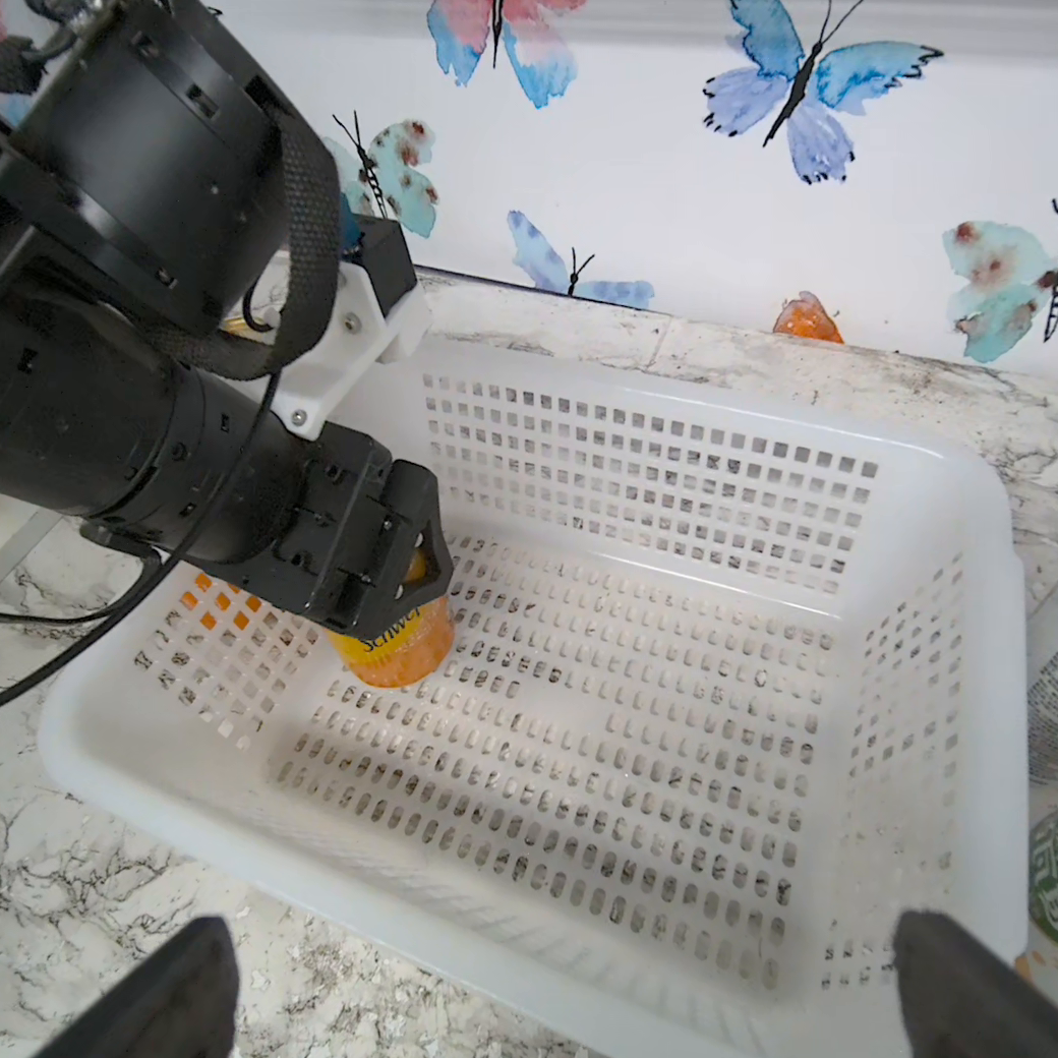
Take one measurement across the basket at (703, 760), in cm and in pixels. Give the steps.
Real span ≈ 26.6 cm
Edge pixels: (464, 983), (732, 394)
Apparent span = sqrt((732 - 464)^2 + (983 - 394)^2) = 647 px
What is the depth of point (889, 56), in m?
0.412
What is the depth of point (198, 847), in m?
0.233
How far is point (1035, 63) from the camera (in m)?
0.388
